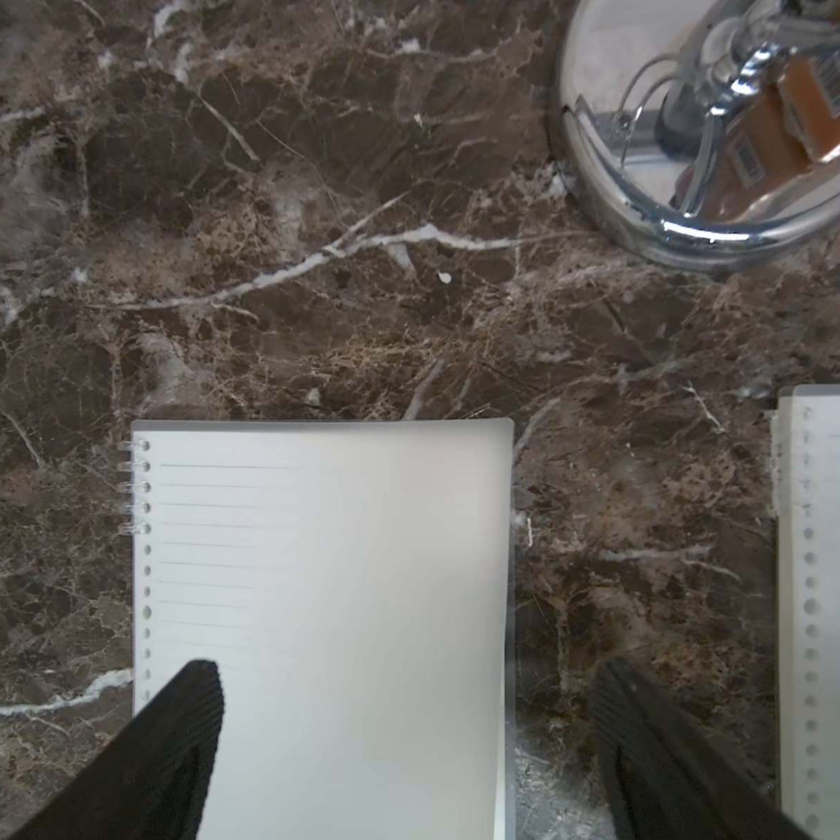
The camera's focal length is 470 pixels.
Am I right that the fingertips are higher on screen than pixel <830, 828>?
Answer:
yes
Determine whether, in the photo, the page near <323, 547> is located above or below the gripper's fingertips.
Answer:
above
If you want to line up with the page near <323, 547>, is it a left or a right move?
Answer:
left
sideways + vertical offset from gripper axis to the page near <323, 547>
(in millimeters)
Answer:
left 39, then down 64
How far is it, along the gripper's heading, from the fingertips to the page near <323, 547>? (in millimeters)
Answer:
112
